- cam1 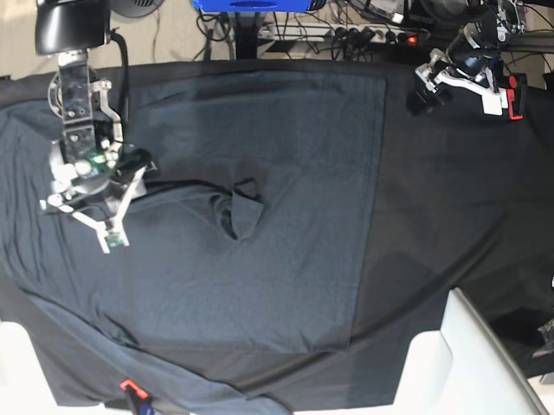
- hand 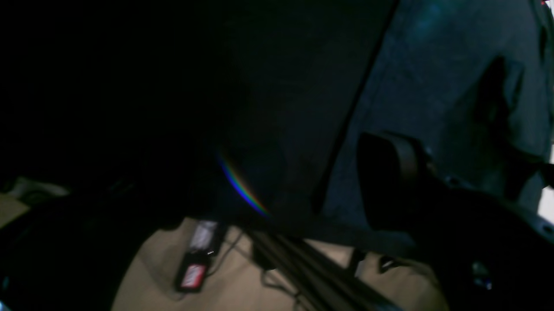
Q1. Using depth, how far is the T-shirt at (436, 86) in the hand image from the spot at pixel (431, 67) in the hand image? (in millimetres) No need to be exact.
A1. About 22 mm

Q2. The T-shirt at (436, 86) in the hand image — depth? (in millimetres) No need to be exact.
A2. About 237 mm

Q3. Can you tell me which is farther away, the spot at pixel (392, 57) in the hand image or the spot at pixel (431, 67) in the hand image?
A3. The spot at pixel (431, 67) in the hand image

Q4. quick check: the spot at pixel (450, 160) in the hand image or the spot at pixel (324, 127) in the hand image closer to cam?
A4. The spot at pixel (324, 127) in the hand image

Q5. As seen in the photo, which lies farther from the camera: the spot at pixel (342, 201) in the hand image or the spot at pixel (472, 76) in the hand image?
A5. The spot at pixel (472, 76) in the hand image

